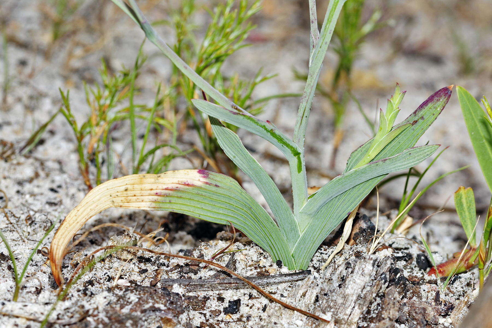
1. Report the depth value at the weathered wood piece at (233, 281). Round it. Reply in plain English.
Looks like 0.17 meters.
2. How far does the spot at pixel (288, 243) sit from the grey-green strap-shaped leaf at (177, 199)? Round it. Reply in plain English.
I'd say 0.04 meters.
3. how far away is the weathered wood piece at (233, 281) from the spot at pixel (161, 197)
Round it. Reply in plain English.
Roughly 0.04 meters in a straight line.
